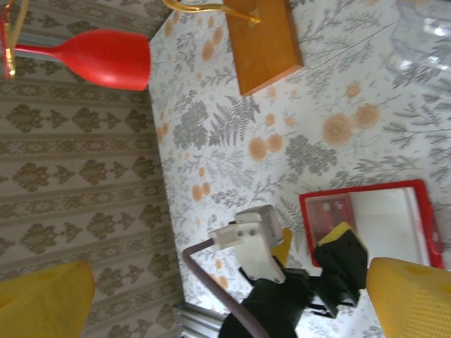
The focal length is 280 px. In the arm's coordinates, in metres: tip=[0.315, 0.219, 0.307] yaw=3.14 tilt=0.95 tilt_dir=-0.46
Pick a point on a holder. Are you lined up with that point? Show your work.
Holder: pixel (394, 211)
Going straight down, the gripper lands: right of the picture
Offset right in the picture ≈ -0.054 m
Offset up in the picture ≈ -0.032 m
Picture right, in the arm's axes = (cos(yaw), sin(yaw)) = (cos(3.14), sin(3.14)) = (-1.000, 0.002)
Picture up, in the arm's axes = (-sin(yaw), cos(yaw)) = (-0.002, -1.000)
Move = offset right * picture right + offset up * picture up = -0.054 * (-1.000, 0.002) + (-0.032) * (-0.002, -1.000) = (0.054, 0.032) m
Goal = tip + move = (0.315, 0.219) + (0.054, 0.032) = (0.369, 0.251) m
Distance to move = sqrt(0.054^2 + 0.032^2) = 0.063 m
Lined up (within 0.02 m)? 0.063 >= 0.02, so no
